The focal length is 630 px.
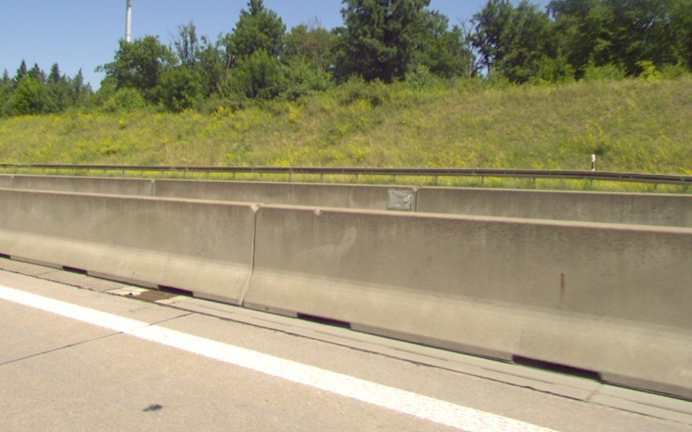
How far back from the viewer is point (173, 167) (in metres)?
42.7

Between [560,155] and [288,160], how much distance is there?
15.5 metres

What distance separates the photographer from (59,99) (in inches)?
2583

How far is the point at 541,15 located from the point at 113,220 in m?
78.5

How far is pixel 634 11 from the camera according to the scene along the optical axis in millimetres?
65474

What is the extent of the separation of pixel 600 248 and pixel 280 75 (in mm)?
45048

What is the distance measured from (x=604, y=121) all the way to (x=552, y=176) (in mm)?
8522

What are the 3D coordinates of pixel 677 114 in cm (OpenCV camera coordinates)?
(1459, -448, 2923)

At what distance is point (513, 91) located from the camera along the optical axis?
36651 mm

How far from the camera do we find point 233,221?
651cm

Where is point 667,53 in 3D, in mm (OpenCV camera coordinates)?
(32456, -16271, 66499)

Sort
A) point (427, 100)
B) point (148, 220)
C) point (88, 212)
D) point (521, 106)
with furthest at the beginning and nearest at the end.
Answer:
point (427, 100)
point (521, 106)
point (88, 212)
point (148, 220)

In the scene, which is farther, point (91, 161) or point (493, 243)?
point (91, 161)

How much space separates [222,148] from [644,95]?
2563 centimetres

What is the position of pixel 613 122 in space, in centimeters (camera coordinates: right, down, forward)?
(1222, -425, 3005)

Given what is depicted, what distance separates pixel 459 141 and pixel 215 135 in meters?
19.3

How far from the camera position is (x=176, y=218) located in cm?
702

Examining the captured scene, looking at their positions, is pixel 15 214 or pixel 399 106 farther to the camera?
pixel 399 106

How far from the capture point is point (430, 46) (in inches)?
3016

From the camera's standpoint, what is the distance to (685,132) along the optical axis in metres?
28.0

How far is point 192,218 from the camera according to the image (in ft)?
22.4

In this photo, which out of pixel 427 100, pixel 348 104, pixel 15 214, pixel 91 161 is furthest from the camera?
pixel 91 161

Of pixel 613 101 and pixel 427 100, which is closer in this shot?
pixel 613 101
